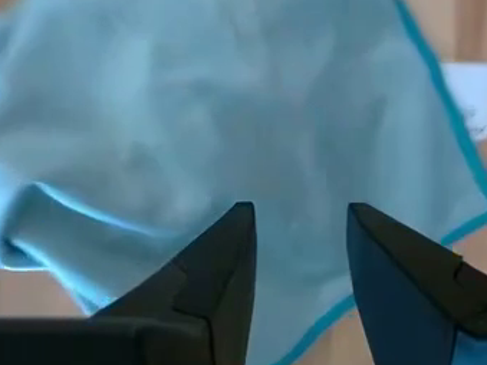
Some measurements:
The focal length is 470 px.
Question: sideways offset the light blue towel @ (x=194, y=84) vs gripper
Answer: Left 3.9 centimeters

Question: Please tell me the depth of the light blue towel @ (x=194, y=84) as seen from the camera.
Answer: Approx. 20.0 centimeters

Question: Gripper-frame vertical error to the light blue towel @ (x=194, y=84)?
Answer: Up 1.0 centimeters

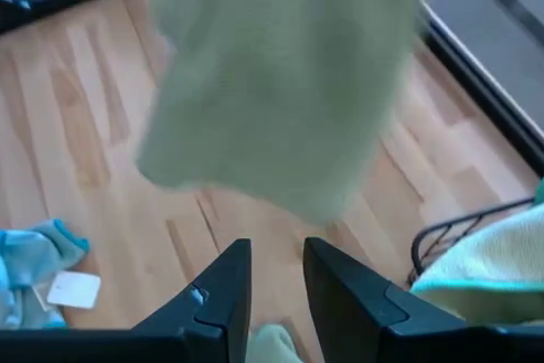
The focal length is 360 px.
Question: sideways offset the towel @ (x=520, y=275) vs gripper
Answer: Right 16.0 centimeters

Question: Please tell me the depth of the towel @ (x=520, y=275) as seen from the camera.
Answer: Approx. 22.6 centimeters

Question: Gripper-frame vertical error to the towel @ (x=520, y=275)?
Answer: Down 7.0 centimeters

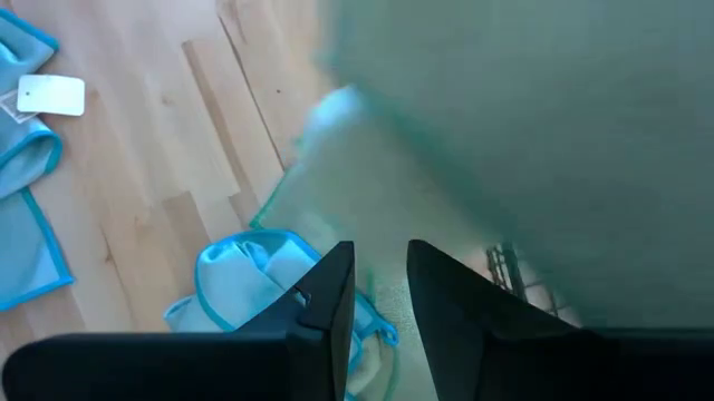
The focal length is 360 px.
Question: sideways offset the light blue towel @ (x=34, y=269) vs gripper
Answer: Left 29.9 centimeters

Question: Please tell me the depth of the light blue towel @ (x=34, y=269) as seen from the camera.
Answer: Approx. 32.2 centimeters

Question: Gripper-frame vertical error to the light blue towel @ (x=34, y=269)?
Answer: Down 11.6 centimeters

